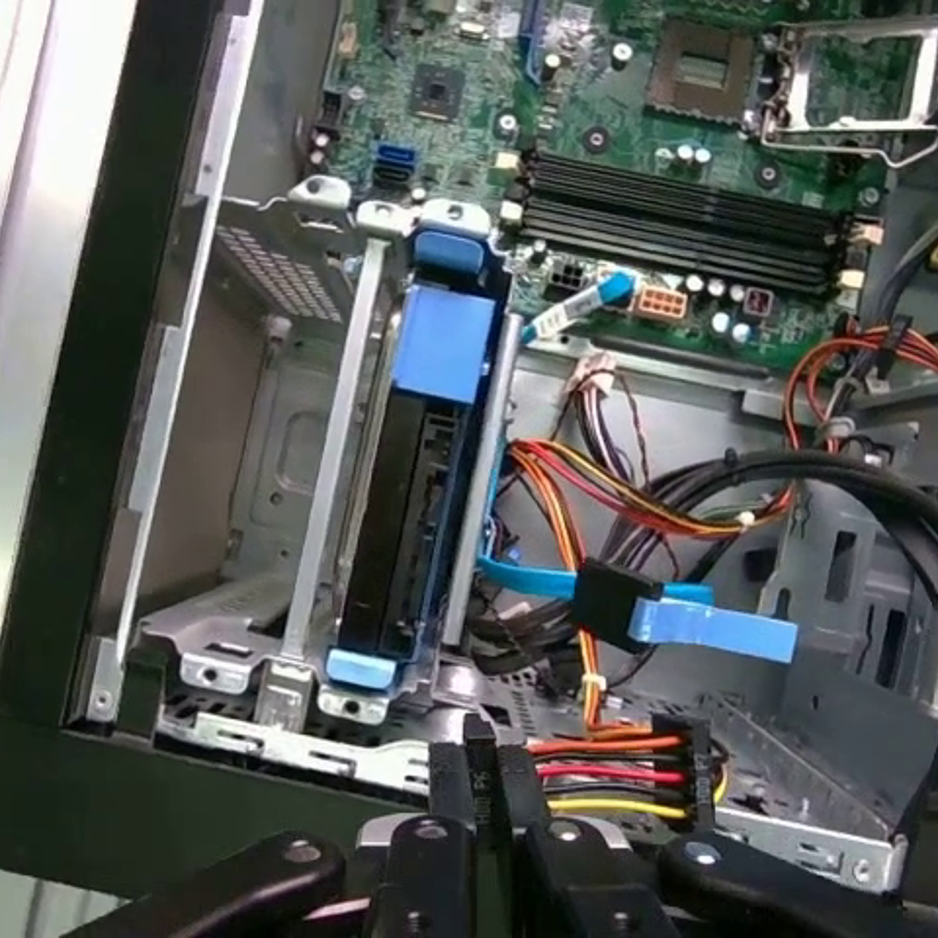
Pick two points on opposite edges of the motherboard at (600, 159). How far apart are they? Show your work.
Real size ~ 24.3 cm
Opposite edges: (316, 127), (883, 191)
Size in pixels = sqrt((883 - 316)**2 + (191 - 127)**2) = 571 px
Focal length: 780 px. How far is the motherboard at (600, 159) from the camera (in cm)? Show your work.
Depth = focal length * real size / size in pixels = 780 * 24.3 / 571 = 33.2 cm
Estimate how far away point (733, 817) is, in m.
0.177
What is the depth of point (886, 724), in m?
0.255
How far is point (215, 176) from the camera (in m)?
0.184
